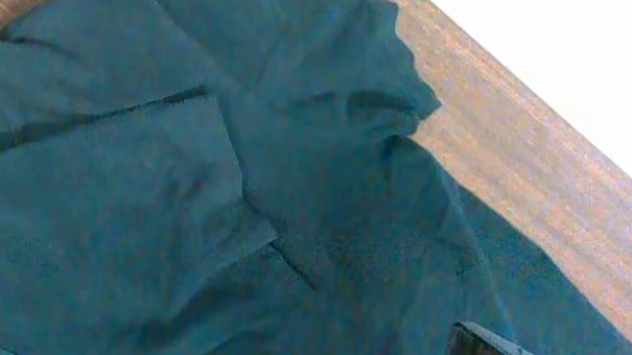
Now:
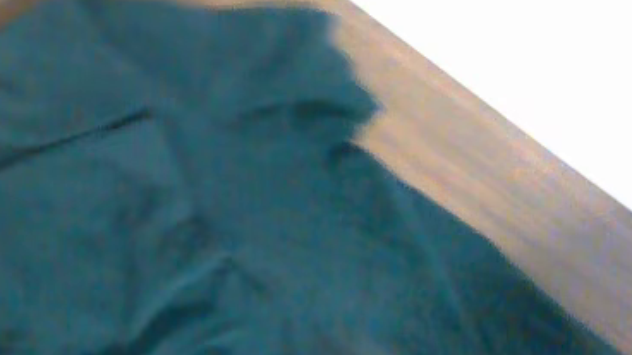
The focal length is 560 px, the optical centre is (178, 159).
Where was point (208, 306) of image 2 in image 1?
[250, 288]
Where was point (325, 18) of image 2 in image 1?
[389, 8]
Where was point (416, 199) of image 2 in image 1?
[468, 201]
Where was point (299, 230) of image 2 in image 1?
[346, 222]
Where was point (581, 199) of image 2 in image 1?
out of view
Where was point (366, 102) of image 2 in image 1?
[423, 96]
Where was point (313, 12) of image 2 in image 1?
[378, 2]
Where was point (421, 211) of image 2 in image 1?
[472, 214]
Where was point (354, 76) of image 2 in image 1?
[413, 69]
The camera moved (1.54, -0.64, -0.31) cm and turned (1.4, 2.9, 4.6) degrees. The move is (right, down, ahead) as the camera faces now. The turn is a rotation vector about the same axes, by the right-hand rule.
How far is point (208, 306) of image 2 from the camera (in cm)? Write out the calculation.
In image 1: (250, 288)
Lens distortion: small
With the camera's turn undone = (250, 288) rotated by (-1.4, -2.9, -4.6) degrees = (232, 297)
Shift in x = 232 − 208 = 24 px
Pixels from centre = 232 − 178 = 54 px
Depth = (focal length × move right − pixels from centre × move ahead) ÷ shift = (560 × 1.54 − 54 × (-0.31)) ÷ 24 = (862.4 − (-16.74)) ÷ 24 = 879.14 ÷ 24 = 36.6 cm
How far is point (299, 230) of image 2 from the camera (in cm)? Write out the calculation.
In image 1: (346, 222)
Lens distortion: small
With the camera's turn undone = (346, 222) rotated by (-1.4, -2.9, -4.6) degrees = (321, 222)
Shift in x = 321 − 299 = 22 px
Pixels from centre = 321 − 178 = 143 px
Depth = (focal length × move right − pixels from centre × move ahead) ÷ shift = (560 × 1.54 − 143 × (-0.31)) ÷ 22 = (862.4 − (-44.33)) ÷ 22 = 906.73 ÷ 22 = 41.2 cm
